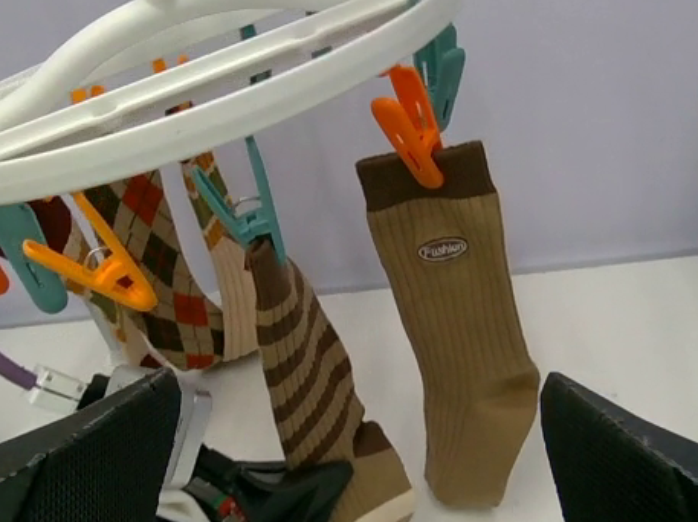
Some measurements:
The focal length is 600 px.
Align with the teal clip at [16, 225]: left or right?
That's left.
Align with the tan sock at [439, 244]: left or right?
That's right.
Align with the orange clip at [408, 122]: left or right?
That's right.
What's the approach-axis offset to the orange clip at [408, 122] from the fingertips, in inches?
About 6.1 in.
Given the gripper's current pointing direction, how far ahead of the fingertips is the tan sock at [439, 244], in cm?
13.8 cm forward.
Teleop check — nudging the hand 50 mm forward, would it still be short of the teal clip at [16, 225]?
yep
